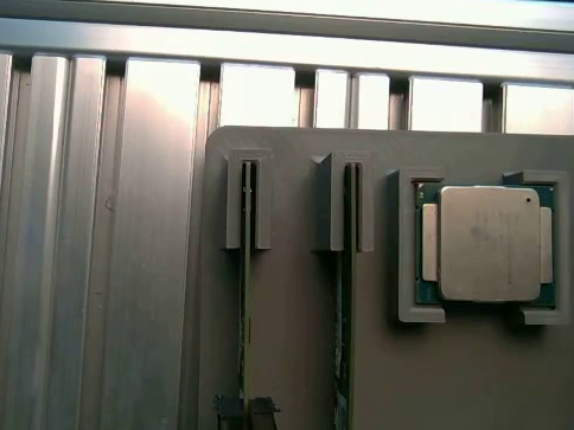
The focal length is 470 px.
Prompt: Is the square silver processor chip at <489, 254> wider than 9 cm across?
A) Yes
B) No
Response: B)

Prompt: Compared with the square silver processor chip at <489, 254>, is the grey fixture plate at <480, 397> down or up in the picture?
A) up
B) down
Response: B)

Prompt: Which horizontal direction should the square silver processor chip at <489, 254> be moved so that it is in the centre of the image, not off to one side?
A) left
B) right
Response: A)

